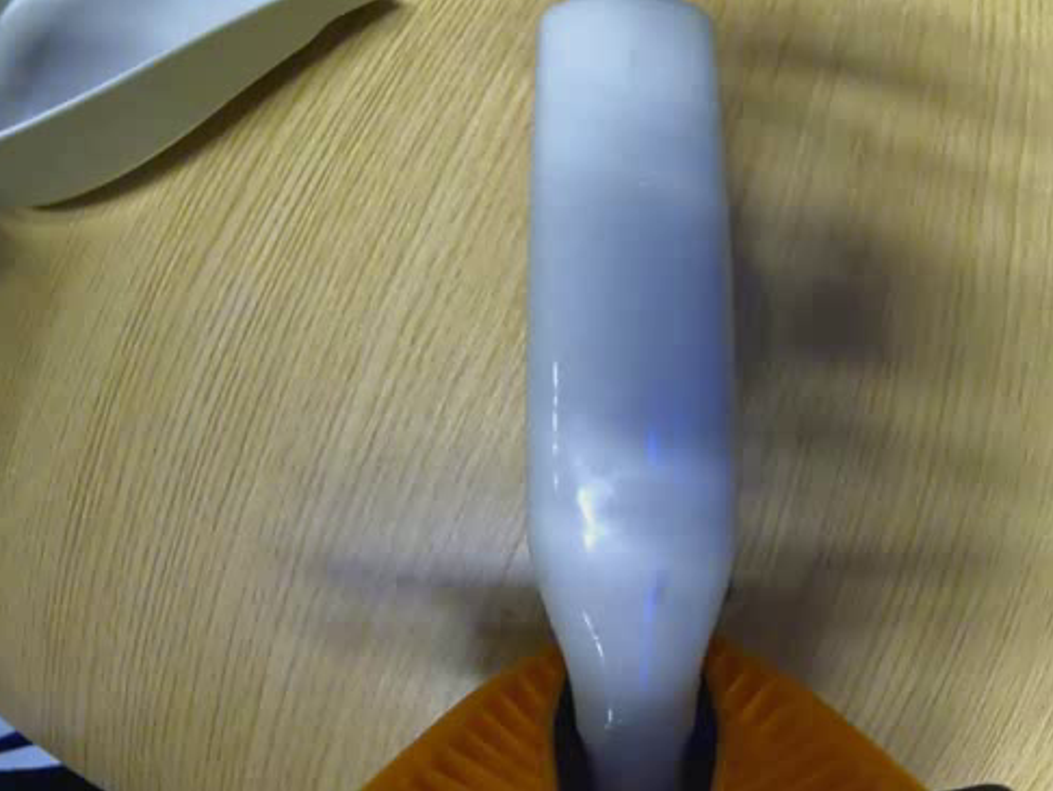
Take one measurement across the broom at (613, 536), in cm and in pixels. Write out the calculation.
Real span ≈ 3.5 cm
Edges: (529, 536), (733, 536)
Span in the image = 733 - 529 = 204 px
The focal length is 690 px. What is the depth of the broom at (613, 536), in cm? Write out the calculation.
Distance = focal length × real span / span in the image = 690 × 3.5 / 204 = 11.8 cm
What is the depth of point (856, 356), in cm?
15.7
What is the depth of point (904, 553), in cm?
14.7
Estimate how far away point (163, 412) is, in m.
0.156
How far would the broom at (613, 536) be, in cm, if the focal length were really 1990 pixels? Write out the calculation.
Distance = focal length × real span / span in the image = 1990 × 3.5 / 204 = 34.1 cm
